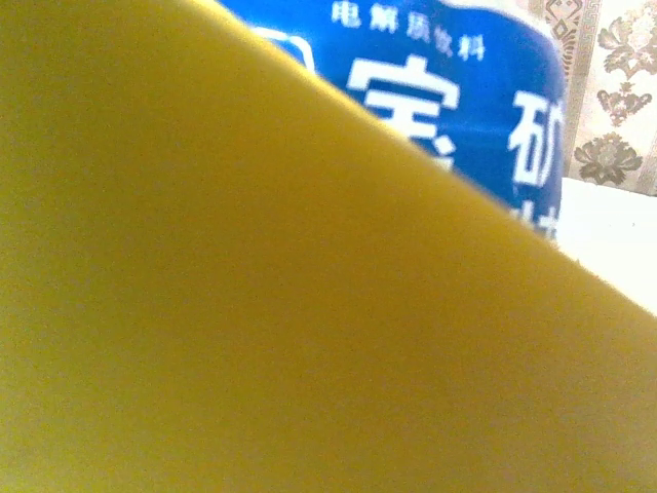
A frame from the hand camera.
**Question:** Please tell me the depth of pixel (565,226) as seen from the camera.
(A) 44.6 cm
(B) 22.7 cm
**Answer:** (A)

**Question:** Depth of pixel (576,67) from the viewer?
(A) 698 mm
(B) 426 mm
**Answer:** (B)

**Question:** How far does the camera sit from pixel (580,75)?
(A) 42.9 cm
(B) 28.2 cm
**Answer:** (A)

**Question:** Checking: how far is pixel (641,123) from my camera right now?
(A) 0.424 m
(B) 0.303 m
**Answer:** (A)

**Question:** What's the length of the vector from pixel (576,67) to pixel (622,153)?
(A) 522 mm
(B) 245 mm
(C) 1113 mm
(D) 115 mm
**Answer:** (D)

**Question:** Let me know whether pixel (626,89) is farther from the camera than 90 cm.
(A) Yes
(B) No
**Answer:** (B)

